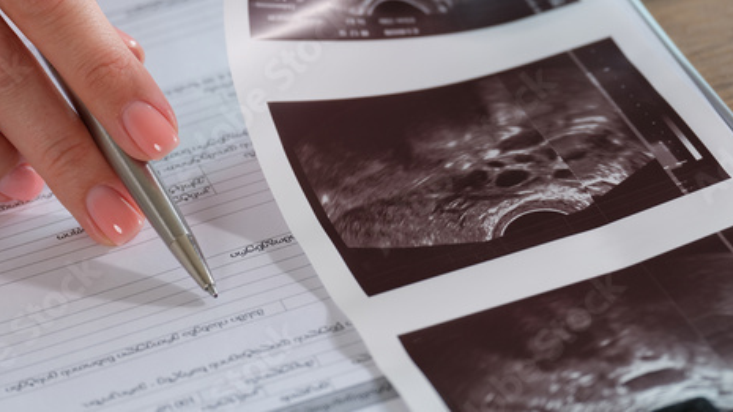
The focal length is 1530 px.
What's the distance from my viewpoint to the pen at [145, 194]? No need to be exact. Don't use digits. Thirty-four centimetres
